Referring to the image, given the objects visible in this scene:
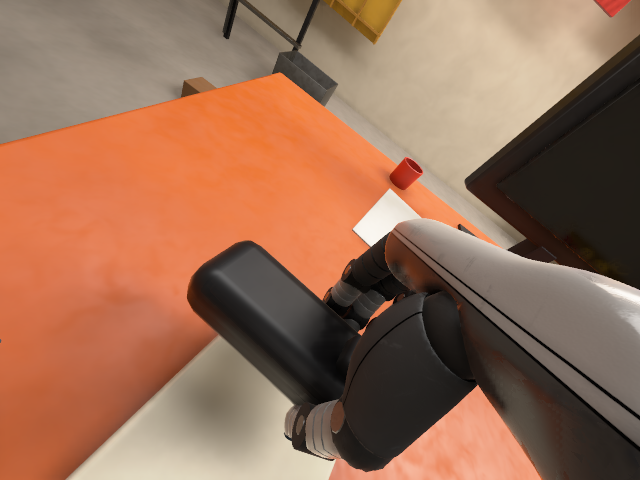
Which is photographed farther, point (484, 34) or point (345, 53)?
point (345, 53)

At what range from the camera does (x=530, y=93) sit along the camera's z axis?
3.19 m

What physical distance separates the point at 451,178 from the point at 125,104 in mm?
4087

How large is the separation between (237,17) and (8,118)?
3.52m

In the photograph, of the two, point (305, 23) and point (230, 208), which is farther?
point (305, 23)

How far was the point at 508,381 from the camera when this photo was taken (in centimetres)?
6.8

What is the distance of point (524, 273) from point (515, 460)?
1.668 ft

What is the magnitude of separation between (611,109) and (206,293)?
735 mm

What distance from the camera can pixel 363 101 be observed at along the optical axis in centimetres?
378.7

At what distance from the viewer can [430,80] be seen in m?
3.41

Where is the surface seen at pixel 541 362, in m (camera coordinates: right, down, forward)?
(0.054, 0.030, 0.063)

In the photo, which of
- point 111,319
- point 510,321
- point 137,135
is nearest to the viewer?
point 510,321

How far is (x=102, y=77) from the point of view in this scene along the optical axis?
1609 mm

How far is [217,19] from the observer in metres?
3.16

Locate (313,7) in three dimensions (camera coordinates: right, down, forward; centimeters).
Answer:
(-6.4, -229.1, 255.3)

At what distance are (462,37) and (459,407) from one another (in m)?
4.05

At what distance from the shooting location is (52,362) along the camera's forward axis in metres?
0.20

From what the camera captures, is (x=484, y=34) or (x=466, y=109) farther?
(x=466, y=109)

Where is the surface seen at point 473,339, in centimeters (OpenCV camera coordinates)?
(4.7, 3.0, 7.9)

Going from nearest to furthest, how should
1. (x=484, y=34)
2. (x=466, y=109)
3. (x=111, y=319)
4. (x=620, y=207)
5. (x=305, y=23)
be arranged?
(x=111, y=319) < (x=620, y=207) < (x=305, y=23) < (x=484, y=34) < (x=466, y=109)

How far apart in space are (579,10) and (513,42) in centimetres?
56.5

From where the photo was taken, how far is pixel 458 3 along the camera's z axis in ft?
9.57

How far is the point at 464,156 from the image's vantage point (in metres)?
3.82
